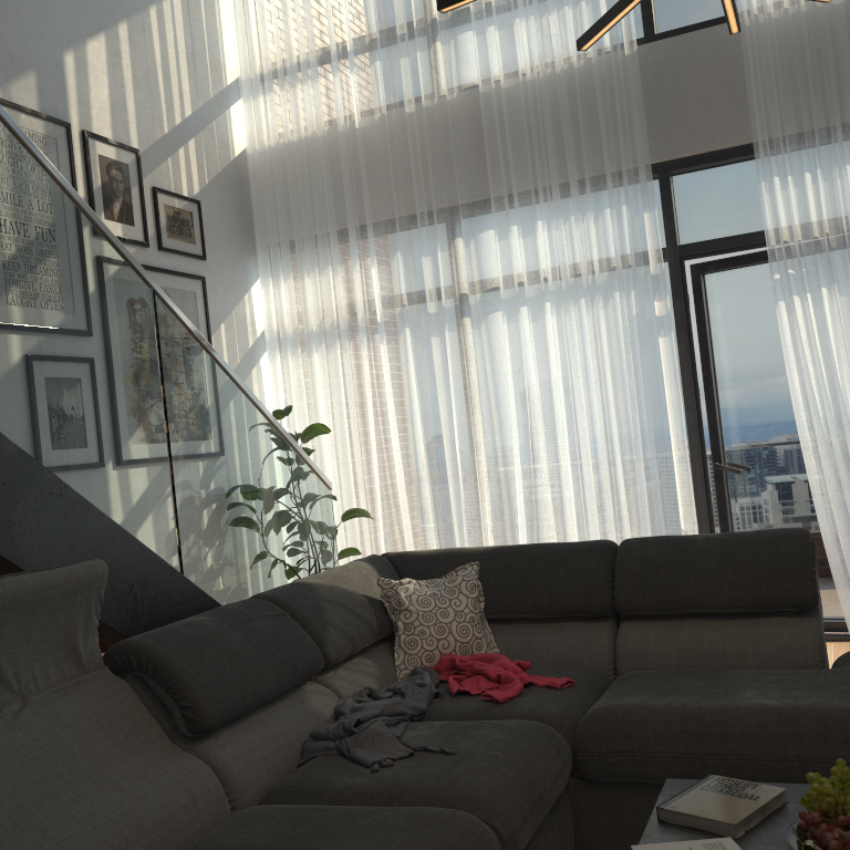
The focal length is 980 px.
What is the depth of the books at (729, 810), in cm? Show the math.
Edge pixels: (656, 811), (785, 792)
Real size: about 27.7 cm
Size in pixels = sqrt((785 - 656)^2 + (811 - 792)^2) = 130 px
Depth = focal length * real size / size in pixels = 980 * 27.7 / 130 = 208.8 cm
